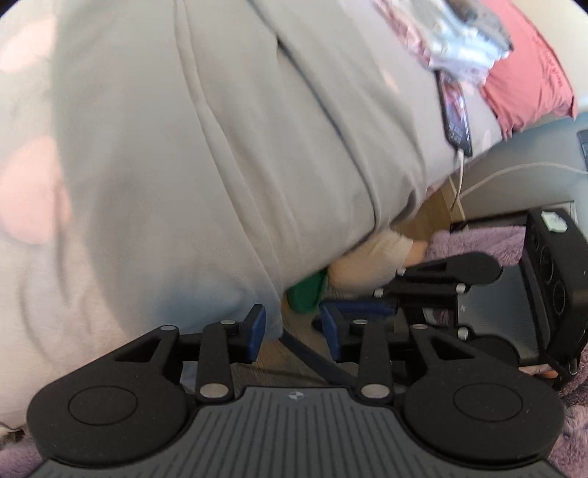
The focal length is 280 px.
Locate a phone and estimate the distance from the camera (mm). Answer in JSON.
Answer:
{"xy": [458, 117], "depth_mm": 338}

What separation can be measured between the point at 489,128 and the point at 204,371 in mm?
630

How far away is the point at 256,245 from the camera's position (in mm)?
172

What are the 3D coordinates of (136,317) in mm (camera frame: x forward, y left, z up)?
(137, 92, -42)

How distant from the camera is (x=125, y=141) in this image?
139mm

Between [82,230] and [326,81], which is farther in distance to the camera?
[326,81]

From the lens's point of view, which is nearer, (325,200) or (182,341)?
(182,341)

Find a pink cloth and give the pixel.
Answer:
[525,74]

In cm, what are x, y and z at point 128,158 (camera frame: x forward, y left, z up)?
(13.9, 10.2, 5.3)

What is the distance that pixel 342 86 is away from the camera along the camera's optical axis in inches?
8.75

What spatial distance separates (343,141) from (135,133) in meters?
0.160

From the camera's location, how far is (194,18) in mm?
164

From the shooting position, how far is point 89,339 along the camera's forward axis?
123mm

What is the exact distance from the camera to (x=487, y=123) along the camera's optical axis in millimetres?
427

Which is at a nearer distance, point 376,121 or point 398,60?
point 376,121

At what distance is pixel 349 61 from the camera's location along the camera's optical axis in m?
0.241

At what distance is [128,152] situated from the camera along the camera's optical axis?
5.49 inches

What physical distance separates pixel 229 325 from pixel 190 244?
0.071 meters

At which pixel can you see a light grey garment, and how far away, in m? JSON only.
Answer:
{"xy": [206, 154], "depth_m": 0.159}

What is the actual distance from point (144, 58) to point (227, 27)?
0.079 metres
